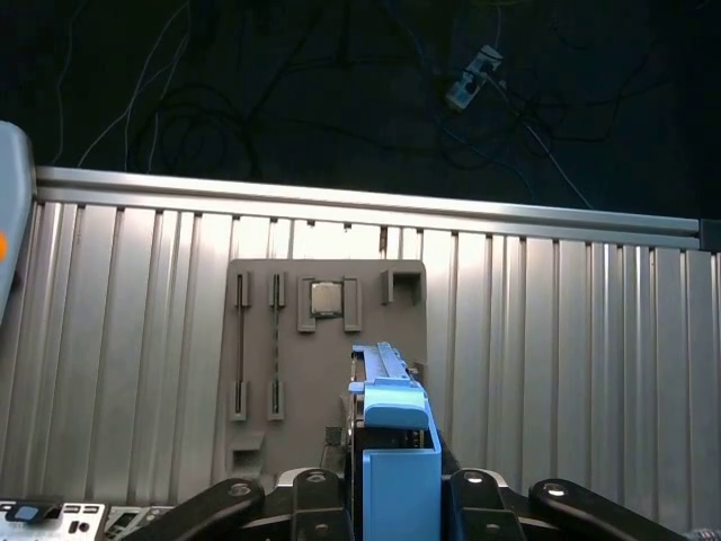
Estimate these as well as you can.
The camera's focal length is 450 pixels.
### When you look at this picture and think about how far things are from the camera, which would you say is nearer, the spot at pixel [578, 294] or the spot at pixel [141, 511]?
spot at pixel [141, 511]

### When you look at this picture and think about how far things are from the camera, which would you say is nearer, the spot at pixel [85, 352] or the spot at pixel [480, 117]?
spot at pixel [85, 352]

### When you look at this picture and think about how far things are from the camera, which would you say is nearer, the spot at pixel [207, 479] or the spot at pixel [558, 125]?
spot at pixel [207, 479]

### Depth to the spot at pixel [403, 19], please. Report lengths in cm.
140.1

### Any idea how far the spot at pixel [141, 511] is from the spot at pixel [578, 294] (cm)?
50.7

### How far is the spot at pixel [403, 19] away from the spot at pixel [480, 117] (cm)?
39.4

